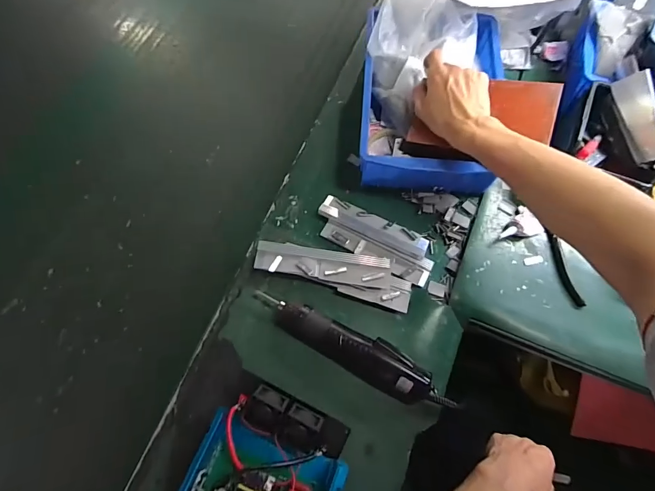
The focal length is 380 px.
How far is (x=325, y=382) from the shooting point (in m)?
0.467

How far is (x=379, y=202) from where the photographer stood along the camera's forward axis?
1.879 ft

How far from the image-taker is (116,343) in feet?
1.619

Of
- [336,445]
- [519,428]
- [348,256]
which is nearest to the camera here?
[336,445]

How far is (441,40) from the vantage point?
0.564 meters

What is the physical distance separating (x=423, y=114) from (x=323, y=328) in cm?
31.1

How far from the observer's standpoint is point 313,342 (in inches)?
18.67

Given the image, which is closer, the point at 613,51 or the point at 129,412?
the point at 129,412

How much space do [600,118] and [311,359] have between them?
1.688ft

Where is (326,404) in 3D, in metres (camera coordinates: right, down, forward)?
(-0.001, 0.192, 0.459)

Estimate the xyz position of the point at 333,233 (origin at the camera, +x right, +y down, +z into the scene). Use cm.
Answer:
(0.8, -1.8, 54.1)

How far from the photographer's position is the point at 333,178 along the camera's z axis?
588 mm

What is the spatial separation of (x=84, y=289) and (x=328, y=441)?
15.08 inches

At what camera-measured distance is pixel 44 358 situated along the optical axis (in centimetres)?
48.1

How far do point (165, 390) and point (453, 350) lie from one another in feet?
1.220

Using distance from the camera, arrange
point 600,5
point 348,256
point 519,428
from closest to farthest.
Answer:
point 348,256, point 600,5, point 519,428

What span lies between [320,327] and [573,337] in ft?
1.085

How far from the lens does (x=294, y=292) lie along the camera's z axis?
509 millimetres

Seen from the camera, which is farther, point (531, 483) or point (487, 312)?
point (487, 312)

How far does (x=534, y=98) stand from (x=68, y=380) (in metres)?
0.691

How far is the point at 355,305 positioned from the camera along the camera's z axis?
49.9cm

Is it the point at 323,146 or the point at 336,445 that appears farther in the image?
the point at 323,146

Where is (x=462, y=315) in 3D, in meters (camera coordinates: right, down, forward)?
(0.179, 0.093, 0.503)
